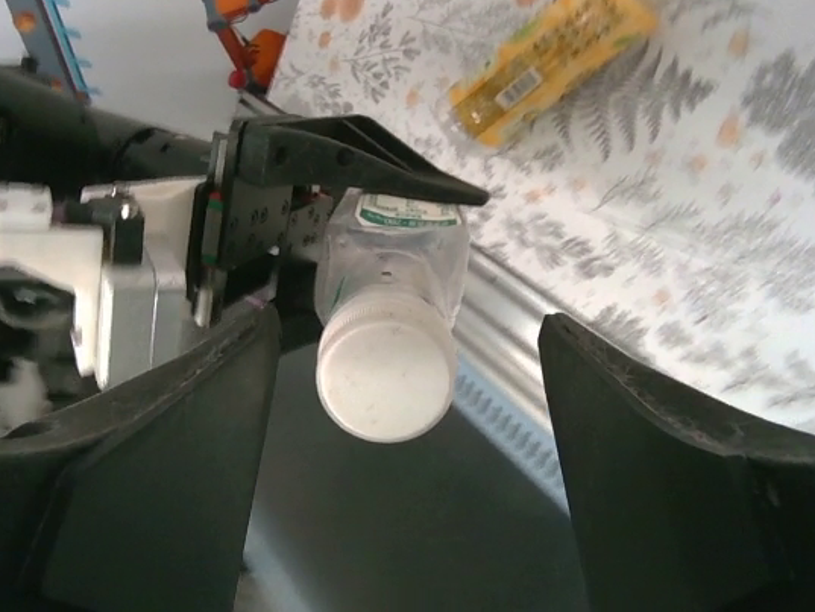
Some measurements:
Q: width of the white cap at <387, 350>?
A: approx. 0.041 m
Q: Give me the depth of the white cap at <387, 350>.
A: approx. 0.177 m
